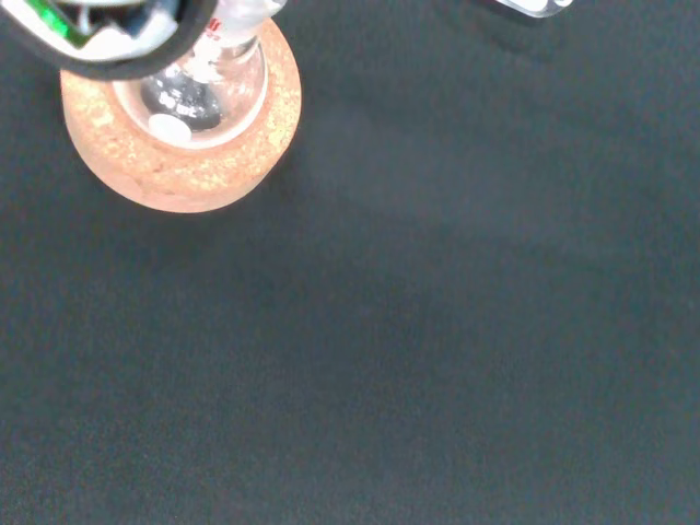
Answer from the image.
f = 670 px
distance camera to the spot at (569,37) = 13.1 in.
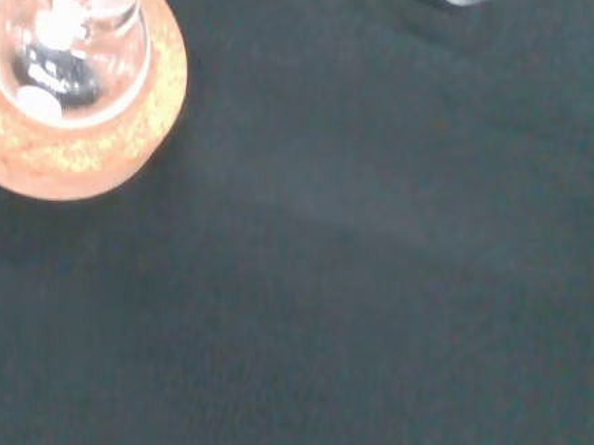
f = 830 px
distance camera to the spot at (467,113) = 14.1 in.
